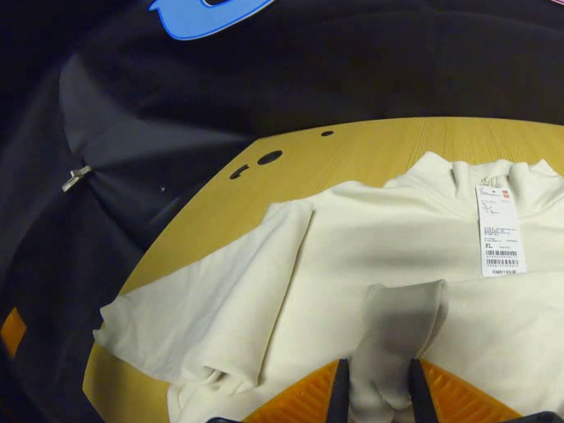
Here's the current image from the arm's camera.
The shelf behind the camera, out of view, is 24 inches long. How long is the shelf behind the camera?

24 inches

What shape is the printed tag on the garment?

The tag is a tall, narrow rectangle.

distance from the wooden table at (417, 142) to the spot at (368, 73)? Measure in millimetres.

178

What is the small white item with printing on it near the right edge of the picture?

It is a clothing tag with a barcode and a size printed on it.

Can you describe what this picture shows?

A cream-coloured garment with a tag lies on a light wooden surface, with part of the fabric raised between the gripper's fingers and dark material behind the surface.

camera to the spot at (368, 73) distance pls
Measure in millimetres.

399

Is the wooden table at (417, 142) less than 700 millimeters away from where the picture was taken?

Yep

